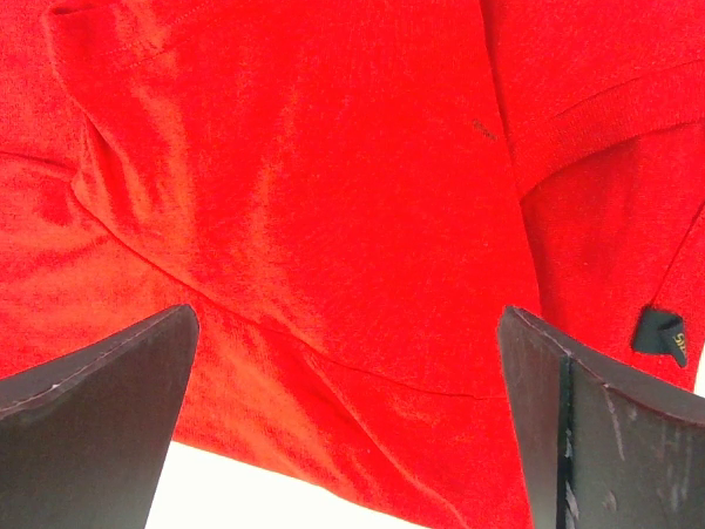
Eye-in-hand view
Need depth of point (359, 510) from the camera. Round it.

23 cm.

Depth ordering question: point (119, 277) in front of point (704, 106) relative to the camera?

No.

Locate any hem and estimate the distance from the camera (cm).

(690, 100), 15 cm

